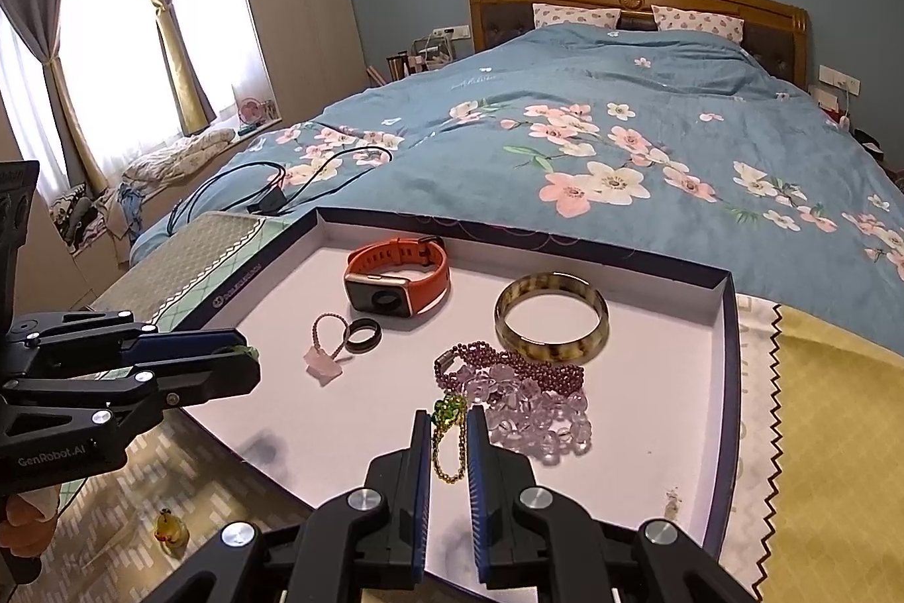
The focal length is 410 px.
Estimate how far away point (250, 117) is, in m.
2.105
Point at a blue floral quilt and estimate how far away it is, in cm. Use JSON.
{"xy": [647, 140], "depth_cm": 60.1}
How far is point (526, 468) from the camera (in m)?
0.094
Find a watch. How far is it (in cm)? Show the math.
Position in the image: (371, 292)
Edge pixels: (344, 279), (449, 275)
Apparent size = sqrt((449 - 344)^2 + (279 - 275)^2) = 105 px
Real size ≈ 6.2 cm
Depth = focal length * real size / apparent size = 410 * 6.2 / 105 = 24.2 cm
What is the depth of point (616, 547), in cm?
6.8
